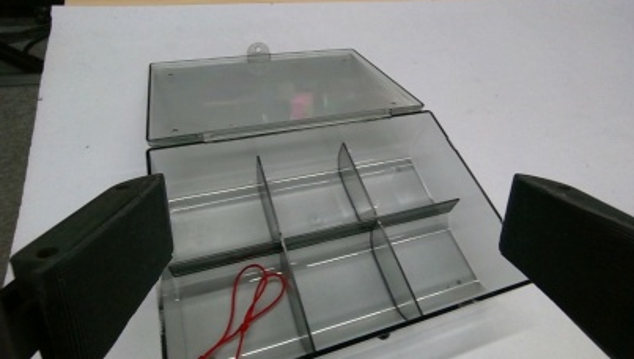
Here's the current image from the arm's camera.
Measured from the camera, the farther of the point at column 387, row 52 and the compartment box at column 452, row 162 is the point at column 387, row 52.
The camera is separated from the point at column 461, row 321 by 0.200 m.
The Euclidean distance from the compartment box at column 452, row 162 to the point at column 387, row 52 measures 0.167 m.
